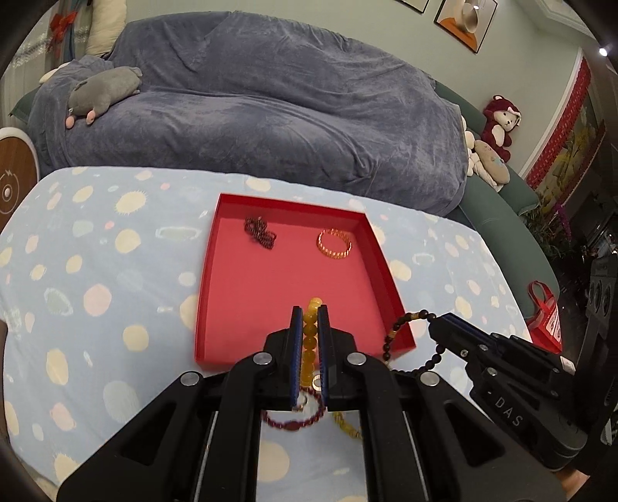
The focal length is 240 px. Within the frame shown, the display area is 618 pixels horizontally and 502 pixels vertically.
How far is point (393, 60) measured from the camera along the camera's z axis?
1.089 meters

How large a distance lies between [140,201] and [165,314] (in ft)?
0.729

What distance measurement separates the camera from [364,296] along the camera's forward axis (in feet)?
1.105

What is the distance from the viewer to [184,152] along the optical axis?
27.95 inches

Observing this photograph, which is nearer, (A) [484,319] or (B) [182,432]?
(B) [182,432]

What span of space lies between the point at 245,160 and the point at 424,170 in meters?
0.803

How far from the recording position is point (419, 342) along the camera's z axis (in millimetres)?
309

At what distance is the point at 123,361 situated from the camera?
0.178 m

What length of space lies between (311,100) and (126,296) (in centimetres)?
113.8

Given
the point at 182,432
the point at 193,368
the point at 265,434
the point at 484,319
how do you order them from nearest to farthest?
the point at 182,432
the point at 265,434
the point at 193,368
the point at 484,319

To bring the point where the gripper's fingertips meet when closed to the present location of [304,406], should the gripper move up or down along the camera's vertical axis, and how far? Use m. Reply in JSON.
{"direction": "down", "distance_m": 0.132}

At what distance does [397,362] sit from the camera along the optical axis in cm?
27.9

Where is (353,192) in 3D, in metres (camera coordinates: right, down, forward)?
(0.185, -0.246, 0.977)

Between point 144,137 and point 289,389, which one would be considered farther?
point 144,137

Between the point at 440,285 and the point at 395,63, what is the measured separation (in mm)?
1476

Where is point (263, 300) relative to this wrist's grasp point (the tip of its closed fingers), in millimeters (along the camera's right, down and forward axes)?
(-57, 27, 158)

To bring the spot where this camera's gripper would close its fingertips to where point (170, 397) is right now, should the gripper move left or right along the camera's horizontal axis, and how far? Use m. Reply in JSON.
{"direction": "left", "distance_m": 0.044}

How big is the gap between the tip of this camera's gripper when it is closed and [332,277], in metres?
0.216

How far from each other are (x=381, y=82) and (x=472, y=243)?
3.563ft

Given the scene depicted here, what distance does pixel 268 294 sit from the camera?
0.295m

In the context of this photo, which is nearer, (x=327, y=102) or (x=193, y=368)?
(x=193, y=368)

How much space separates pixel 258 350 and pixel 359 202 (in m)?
0.375

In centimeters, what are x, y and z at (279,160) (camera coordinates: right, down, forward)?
(-10.9, -32.8, 81.8)

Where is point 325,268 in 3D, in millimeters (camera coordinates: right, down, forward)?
(23, 27, 352)

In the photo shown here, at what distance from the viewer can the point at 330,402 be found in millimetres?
65

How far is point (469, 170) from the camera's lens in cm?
121.1

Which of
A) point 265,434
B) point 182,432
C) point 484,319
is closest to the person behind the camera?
point 182,432
